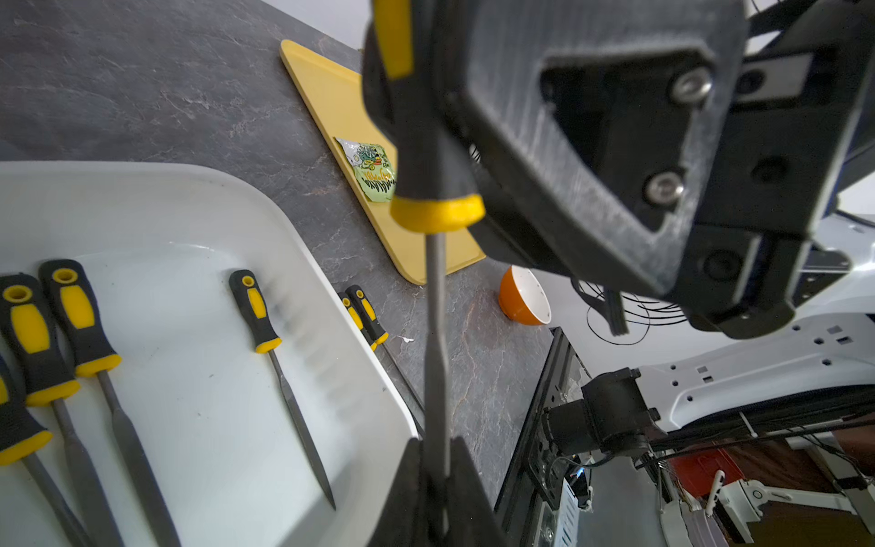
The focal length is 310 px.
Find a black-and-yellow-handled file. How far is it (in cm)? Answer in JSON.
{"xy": [244, 286], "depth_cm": 22.5}
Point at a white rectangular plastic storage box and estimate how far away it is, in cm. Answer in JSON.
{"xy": [159, 226], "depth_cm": 19.7}
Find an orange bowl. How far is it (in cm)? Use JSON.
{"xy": [517, 302], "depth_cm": 52.2}
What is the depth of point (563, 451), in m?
0.435
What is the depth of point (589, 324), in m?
0.705
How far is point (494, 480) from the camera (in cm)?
34.2
